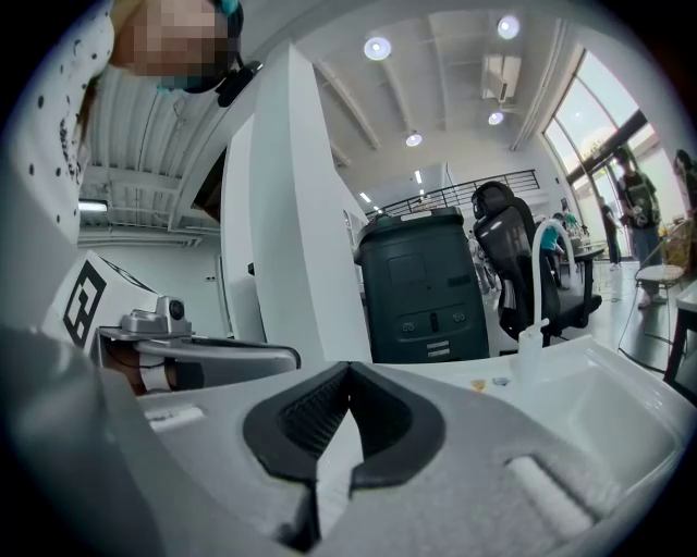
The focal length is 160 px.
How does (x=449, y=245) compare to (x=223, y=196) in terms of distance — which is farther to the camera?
(x=223, y=196)

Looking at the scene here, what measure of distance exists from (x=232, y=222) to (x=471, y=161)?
271.87 inches

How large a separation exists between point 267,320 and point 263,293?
76 millimetres

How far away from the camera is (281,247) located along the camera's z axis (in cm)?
37.1

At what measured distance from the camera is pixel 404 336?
0.68 meters

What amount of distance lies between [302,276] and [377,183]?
20.802ft

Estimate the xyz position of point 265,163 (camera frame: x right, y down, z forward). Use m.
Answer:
(-0.255, -0.339, 0.397)

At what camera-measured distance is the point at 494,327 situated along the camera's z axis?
912 mm

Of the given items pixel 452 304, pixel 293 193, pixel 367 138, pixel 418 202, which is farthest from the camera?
pixel 418 202

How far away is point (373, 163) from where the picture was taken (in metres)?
5.40

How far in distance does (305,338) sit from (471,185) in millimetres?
6687

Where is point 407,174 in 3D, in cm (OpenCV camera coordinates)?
(213.2, -390.5, 543.0)

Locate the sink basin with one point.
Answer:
[611,419]

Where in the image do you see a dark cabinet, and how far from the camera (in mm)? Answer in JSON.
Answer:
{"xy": [425, 287], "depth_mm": 660}

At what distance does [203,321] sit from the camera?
2.61 metres

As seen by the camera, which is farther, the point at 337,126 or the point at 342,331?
the point at 337,126

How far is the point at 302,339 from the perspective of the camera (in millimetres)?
358

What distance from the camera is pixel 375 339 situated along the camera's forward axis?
737 millimetres

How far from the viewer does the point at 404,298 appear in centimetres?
67.9
